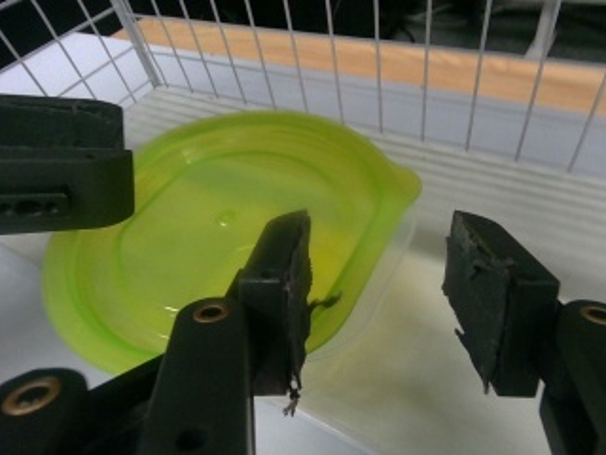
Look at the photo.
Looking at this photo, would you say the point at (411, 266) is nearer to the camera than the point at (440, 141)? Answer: yes
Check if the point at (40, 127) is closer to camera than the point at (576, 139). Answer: yes
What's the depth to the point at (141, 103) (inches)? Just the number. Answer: 12.2
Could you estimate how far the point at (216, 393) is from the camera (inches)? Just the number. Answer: 2.0
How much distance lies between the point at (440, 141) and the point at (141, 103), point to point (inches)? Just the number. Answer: 8.5
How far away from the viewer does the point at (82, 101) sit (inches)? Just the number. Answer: 6.1
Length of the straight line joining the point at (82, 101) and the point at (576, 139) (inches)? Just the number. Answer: 9.4
